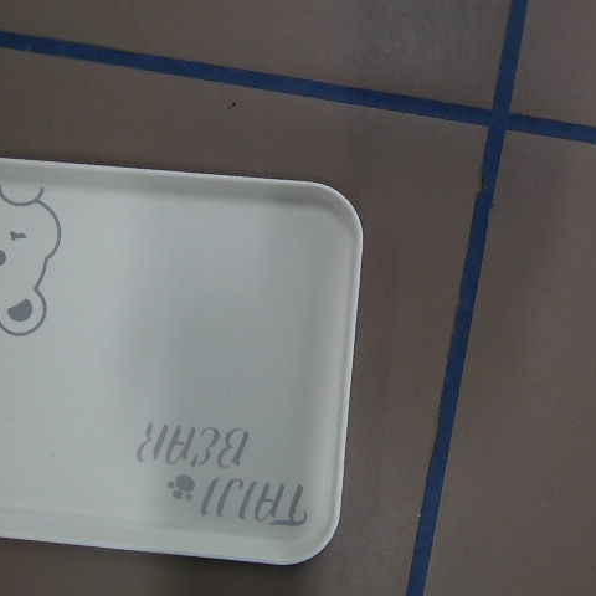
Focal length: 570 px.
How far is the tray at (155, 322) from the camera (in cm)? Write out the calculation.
Physical size ≈ 22.6 cm
Edge pixels: (131, 549), (161, 172)
Apparent size = √((161 - 131)² + (549 - 172)²) = 378 px
Depth = focal length · physical size / apparent size = 570 · 22.6 / 378 = 34.1 cm
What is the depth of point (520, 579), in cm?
34.4
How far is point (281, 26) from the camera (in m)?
0.348
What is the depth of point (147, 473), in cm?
34.6
